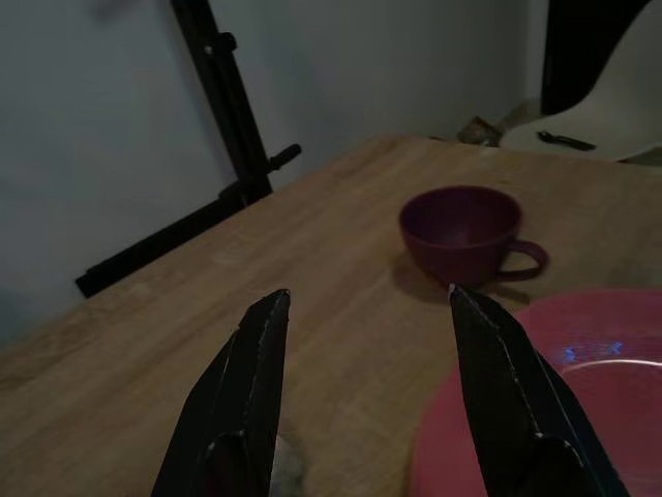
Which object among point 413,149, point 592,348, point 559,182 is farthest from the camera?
point 413,149

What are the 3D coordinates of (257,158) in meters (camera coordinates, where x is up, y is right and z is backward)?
(0.196, -0.171, -0.939)

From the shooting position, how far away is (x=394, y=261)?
1.378 feet

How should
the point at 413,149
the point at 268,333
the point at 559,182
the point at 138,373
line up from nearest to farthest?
the point at 268,333 < the point at 138,373 < the point at 559,182 < the point at 413,149

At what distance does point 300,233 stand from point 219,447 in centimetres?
45.1

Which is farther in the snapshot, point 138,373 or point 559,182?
point 559,182

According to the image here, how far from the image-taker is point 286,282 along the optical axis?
1.422 feet

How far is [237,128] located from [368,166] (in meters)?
0.38

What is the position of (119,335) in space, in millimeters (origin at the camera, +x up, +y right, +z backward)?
(-89, -215, -422)

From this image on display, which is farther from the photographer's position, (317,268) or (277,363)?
(317,268)

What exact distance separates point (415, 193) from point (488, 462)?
18.23 inches

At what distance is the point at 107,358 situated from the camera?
1.305 ft

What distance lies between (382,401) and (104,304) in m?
0.35

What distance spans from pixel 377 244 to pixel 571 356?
22.0cm

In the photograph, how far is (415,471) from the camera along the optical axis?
226mm

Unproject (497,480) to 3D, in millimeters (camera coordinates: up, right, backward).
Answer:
(-43, 30, -77)

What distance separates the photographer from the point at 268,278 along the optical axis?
44.7cm

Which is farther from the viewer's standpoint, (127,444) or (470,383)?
(127,444)

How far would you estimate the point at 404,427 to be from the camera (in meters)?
0.27

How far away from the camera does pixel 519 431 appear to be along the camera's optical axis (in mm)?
71

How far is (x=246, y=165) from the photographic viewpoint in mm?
937

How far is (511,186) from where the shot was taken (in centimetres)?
48.6
